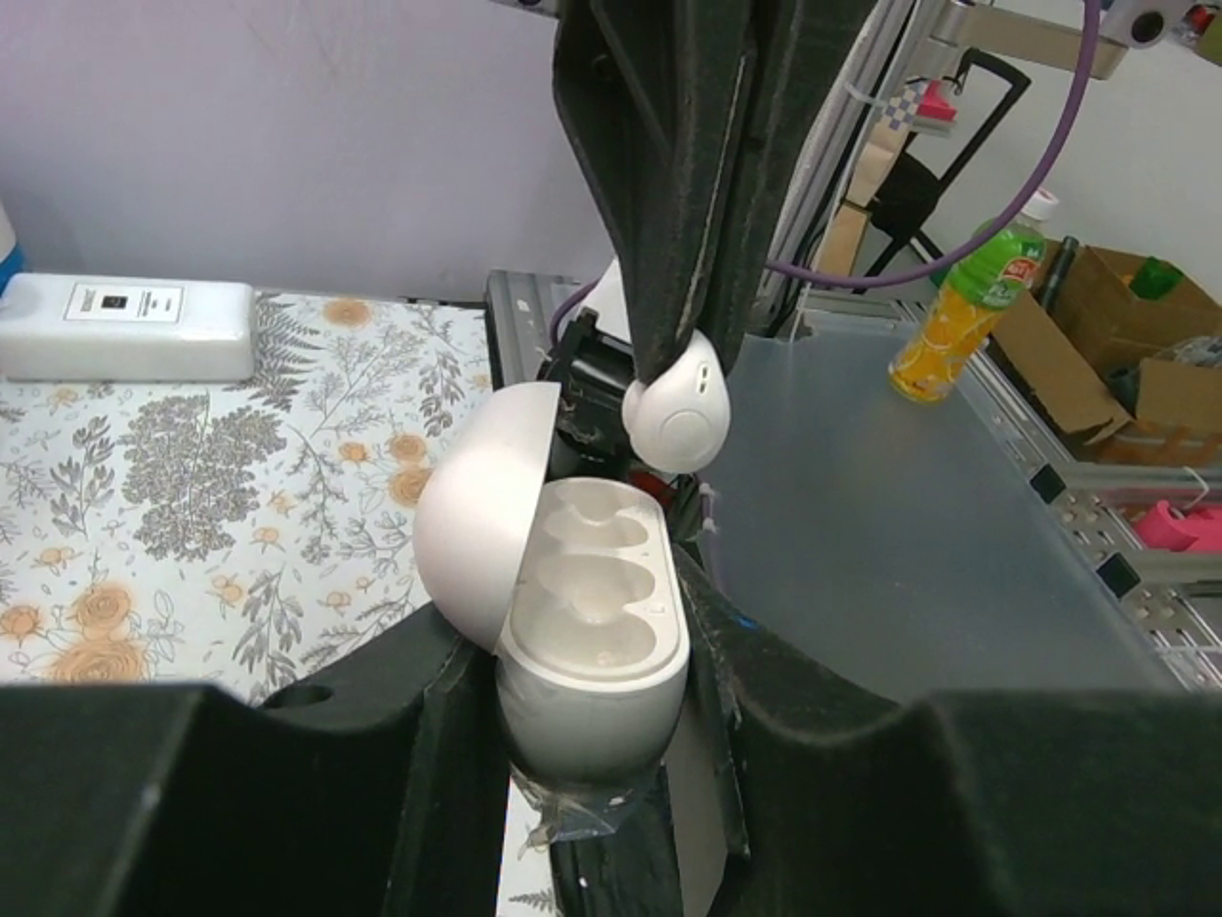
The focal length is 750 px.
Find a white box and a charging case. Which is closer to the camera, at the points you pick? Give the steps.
White box: at (125, 325), depth ≈ 52.7 cm
Charging case: at (589, 631), depth ≈ 9.1 cm
Compare the depths: 9.1 < 52.7
Closer to the camera: charging case
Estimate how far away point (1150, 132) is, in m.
1.981
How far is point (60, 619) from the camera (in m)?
0.414
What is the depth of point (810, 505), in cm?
62.8
